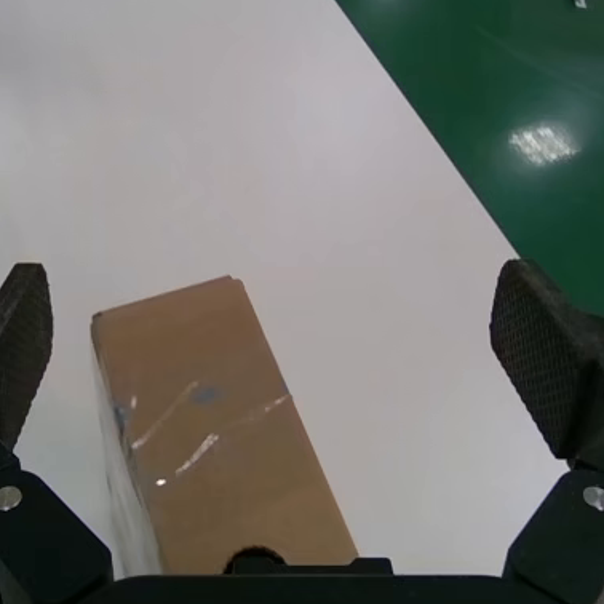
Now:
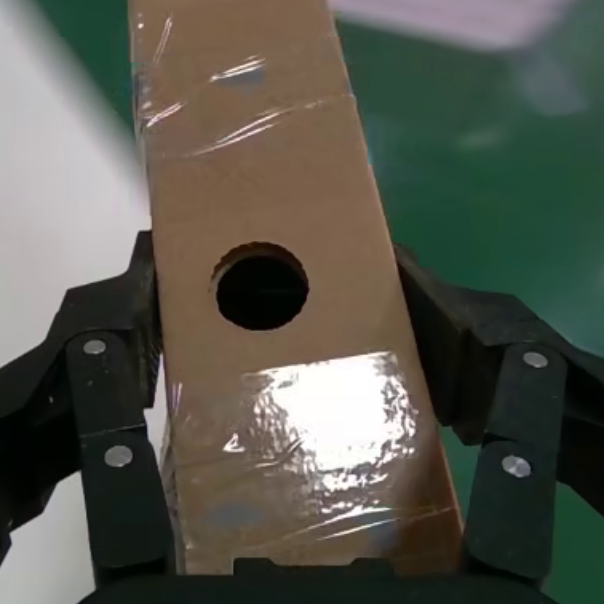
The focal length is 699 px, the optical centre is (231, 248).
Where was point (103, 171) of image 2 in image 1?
[402, 112]
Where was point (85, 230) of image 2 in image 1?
[381, 183]
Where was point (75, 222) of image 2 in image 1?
[369, 172]
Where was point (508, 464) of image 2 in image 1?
on the gripper
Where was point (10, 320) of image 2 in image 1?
[291, 284]
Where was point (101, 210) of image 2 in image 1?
[400, 159]
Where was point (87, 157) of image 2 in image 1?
[383, 94]
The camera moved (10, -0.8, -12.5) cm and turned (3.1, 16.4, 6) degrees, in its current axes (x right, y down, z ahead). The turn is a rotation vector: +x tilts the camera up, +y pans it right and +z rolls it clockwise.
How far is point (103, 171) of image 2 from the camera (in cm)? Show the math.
Match in image 1: (402, 112)
Lens distortion: small
Without the rotation = (402, 112) rotated by (-3.1, -16.4, -6) degrees = (186, 148)
Parallax in x = 186 - 103 = 83 px
Pixels from centre = 186 - 231 = -45 px
Depth = (focal length * move right - pixels from centre * move ahead) / parallax = (699 * 10 - (-45) * (-12.5)) / 83 = (6990 - 562.5) / 83 = 6427.5 / 83 = 77.4 cm
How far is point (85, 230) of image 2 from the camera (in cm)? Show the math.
Match in image 1: (381, 183)
Lens distortion: small
Without the rotation = (381, 183) rotated by (-3.1, -16.4, -6) degrees = (173, 217)
Parallax in x = 173 - 85 = 88 px
Pixels from centre = 173 - 231 = -58 px
Depth = (focal length * move right - pixels from centre * move ahead) / parallax = (699 * 10 - (-58) * (-12.5)) / 88 = (6990 - 725) / 88 = 6265 / 88 = 71.2 cm
